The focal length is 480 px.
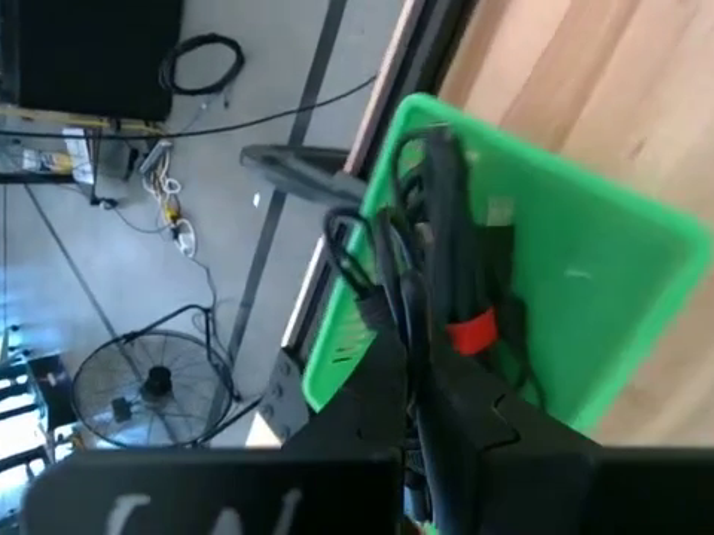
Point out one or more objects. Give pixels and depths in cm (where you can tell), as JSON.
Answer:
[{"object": "green basket", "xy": [588, 299], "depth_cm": 19.1}, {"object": "black cable", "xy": [432, 210]}]

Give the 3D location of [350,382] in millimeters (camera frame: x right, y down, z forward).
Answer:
(-1, 19, 78)

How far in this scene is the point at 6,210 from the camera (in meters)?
4.176

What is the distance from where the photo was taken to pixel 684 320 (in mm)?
171

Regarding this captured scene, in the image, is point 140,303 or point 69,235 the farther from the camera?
point 69,235

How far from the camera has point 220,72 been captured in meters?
1.785

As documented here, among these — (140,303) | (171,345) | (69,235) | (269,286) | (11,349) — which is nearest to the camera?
(269,286)

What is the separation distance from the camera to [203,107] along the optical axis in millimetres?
1939

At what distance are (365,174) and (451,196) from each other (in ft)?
0.296

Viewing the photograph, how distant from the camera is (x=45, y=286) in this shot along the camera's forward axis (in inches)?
147.82

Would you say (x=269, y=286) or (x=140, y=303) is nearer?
(x=269, y=286)

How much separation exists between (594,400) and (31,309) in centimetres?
486.2

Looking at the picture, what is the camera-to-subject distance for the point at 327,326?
223 mm

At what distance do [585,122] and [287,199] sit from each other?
1500mm

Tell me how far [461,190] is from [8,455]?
465.6cm

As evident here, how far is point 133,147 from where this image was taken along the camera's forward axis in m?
2.378

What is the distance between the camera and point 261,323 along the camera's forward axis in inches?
72.54

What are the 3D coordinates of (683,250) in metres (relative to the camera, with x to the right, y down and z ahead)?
(0.088, -0.005, 0.127)
